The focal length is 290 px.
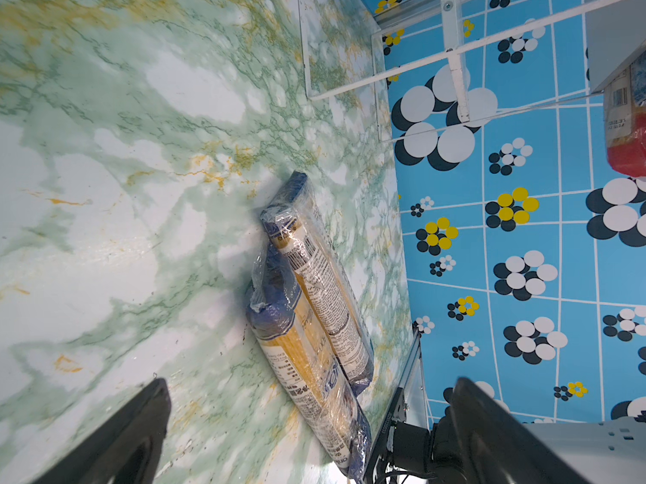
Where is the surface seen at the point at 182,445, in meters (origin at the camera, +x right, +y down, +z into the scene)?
(-0.089, 0.120, 0.185)

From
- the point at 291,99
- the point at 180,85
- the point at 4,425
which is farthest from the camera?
the point at 291,99

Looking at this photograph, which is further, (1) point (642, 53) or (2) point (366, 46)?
(2) point (366, 46)

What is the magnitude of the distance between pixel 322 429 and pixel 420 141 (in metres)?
0.624

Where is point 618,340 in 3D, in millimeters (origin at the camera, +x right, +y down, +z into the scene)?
(593, 185, 623)

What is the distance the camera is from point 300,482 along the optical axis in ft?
0.977

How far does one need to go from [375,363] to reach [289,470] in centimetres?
25.3

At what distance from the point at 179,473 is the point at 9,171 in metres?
0.181

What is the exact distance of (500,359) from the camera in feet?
2.411

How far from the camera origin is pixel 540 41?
0.575m

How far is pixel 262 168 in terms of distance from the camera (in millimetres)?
263

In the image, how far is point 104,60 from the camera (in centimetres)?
14.7

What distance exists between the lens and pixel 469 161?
0.673 metres

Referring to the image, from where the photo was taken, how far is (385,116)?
63.5cm

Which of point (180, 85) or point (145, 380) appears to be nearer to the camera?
point (145, 380)

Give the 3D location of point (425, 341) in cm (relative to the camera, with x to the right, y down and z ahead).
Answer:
(27.3, 24.7, 80.7)

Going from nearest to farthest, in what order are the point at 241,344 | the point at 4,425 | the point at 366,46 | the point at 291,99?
the point at 4,425
the point at 241,344
the point at 291,99
the point at 366,46

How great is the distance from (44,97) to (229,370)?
0.625ft

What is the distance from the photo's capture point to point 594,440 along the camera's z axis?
369 millimetres

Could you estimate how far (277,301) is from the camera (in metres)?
0.208

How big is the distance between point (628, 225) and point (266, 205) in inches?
27.71

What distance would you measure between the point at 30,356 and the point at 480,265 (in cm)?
77.0

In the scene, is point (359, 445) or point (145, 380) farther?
point (359, 445)
